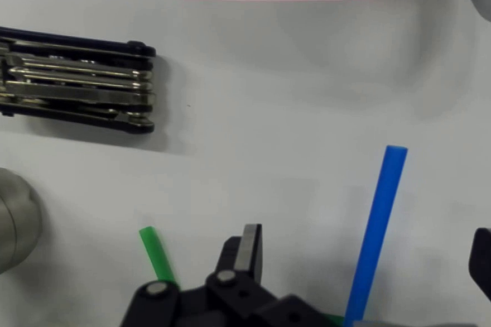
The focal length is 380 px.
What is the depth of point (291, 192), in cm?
21.6
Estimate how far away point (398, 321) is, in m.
0.228
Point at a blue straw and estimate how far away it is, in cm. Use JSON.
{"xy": [376, 237], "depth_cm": 15.5}
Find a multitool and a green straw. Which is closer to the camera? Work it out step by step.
Multitool: at (68, 78), depth ≈ 18.6 cm
Green straw: at (158, 253), depth ≈ 23.5 cm
Comparison: 18.6 < 23.5
Closer: multitool
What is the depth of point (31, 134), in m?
0.229
